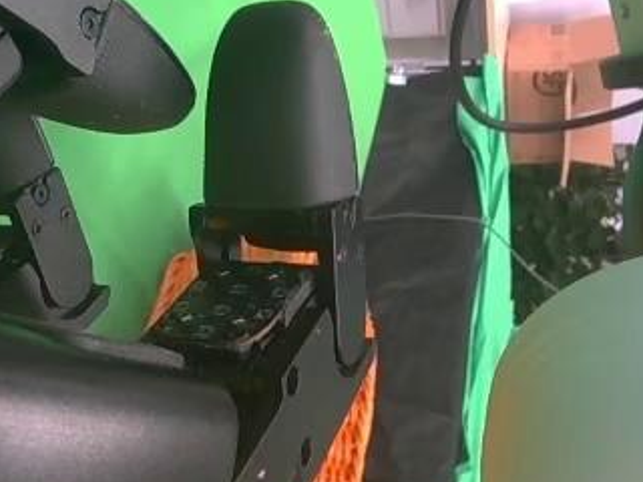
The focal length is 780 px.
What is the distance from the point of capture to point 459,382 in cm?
103.7

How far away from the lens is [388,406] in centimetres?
102.2

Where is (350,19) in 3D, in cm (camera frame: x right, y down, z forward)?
(2.8, -22.1, 77.4)

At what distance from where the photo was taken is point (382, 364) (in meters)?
1.06

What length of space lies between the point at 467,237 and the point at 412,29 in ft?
4.23

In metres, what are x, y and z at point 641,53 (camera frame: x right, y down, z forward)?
(0.115, -0.068, 0.291)

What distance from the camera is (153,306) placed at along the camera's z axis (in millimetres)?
426

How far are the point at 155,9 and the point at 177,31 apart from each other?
28 mm

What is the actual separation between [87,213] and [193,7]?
160 millimetres

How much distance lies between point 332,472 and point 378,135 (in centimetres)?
86.2

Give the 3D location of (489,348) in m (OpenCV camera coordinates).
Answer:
(0.255, 0.165, 1.240)

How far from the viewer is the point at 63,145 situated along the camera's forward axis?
0.34m

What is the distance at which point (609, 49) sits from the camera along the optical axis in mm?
2333

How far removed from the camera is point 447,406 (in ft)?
3.34

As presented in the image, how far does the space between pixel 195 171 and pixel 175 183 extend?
29 millimetres

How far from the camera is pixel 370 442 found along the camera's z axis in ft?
3.27

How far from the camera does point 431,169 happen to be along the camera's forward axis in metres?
1.24
